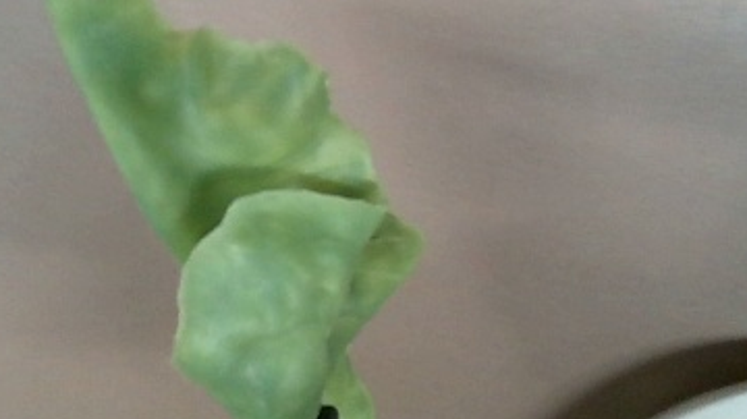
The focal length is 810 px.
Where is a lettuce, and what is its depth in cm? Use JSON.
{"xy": [233, 233], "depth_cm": 12.9}
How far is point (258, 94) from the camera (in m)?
0.14
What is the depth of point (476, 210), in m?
0.27
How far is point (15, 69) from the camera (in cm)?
26.1
